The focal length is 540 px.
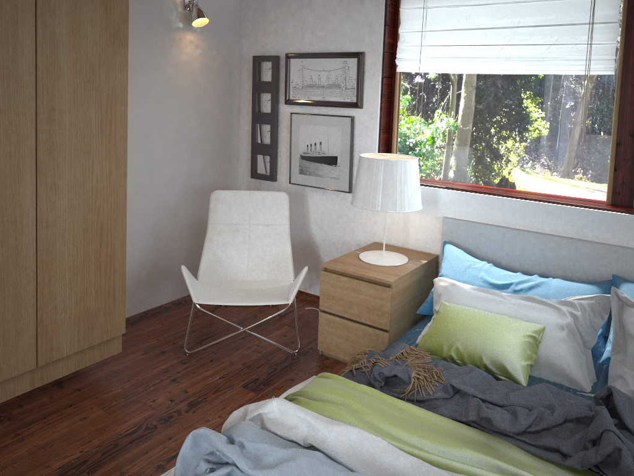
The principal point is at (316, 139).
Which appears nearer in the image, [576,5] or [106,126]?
[106,126]

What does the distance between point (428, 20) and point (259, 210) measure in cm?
159

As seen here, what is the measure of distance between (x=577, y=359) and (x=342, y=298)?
1.14 m

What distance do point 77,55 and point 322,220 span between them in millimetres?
1959

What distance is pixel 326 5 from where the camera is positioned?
3601mm

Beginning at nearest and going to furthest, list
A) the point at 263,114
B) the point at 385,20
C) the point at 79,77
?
the point at 79,77 < the point at 385,20 < the point at 263,114

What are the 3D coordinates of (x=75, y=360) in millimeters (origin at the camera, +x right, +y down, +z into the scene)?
(-1110, 1012, 2481)

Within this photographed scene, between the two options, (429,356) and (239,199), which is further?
(239,199)

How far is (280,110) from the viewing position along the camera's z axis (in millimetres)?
3866

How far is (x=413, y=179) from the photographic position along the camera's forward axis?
292 cm

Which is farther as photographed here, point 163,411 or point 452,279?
point 452,279

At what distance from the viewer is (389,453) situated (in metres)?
1.61

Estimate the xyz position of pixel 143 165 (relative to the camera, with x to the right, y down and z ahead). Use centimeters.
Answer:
(-109, 16, 339)

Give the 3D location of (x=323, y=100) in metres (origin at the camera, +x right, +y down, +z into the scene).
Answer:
(0.04, -0.26, 3.62)

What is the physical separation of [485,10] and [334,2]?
98cm

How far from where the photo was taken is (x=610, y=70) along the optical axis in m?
2.75

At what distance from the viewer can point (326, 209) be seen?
12.0 feet

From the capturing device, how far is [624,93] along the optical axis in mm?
2753

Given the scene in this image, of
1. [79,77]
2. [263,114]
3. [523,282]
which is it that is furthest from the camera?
[263,114]

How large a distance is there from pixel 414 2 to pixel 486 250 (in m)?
1.55

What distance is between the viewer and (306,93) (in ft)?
12.1

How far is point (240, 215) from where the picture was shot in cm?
344

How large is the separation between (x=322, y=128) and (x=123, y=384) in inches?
74.0
